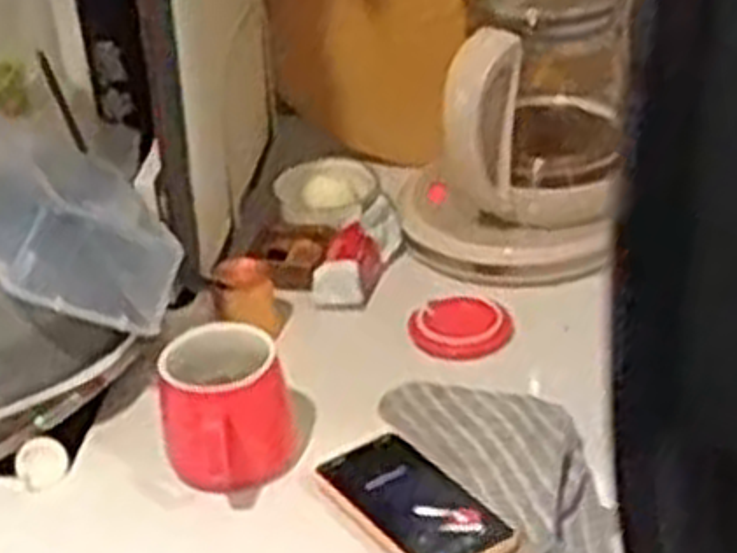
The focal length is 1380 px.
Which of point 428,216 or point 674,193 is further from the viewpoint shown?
point 428,216

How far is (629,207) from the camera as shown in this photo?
0.238m

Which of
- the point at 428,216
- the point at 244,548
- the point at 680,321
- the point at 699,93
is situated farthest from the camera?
the point at 428,216

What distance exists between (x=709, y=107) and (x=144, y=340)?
0.848 m

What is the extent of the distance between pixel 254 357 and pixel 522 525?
0.216m

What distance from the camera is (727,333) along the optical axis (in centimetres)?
25.1

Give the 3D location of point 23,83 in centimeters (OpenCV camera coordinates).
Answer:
(-31.1, -17.3, 128.1)

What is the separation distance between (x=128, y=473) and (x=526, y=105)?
17.71 inches

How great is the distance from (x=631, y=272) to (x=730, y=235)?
1.9 cm

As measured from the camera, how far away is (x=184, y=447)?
36.17 inches

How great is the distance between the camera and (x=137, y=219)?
1.042 m

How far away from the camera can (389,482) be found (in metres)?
0.956

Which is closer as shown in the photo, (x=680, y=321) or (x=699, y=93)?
(x=699, y=93)

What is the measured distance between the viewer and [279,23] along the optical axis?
1.266 meters

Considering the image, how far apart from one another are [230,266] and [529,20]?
30.7cm

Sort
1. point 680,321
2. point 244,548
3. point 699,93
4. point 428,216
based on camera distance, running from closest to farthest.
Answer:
1. point 699,93
2. point 680,321
3. point 244,548
4. point 428,216

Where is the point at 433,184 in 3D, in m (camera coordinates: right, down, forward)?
(0.058, -0.081, 1.232)

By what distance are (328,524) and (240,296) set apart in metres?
0.238

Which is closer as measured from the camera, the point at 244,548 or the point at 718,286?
the point at 718,286

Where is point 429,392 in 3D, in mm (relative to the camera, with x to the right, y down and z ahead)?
(44, 83, 981)

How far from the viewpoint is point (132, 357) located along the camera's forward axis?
1057mm

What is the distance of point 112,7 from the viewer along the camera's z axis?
1.198m

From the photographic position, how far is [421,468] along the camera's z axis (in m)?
0.960
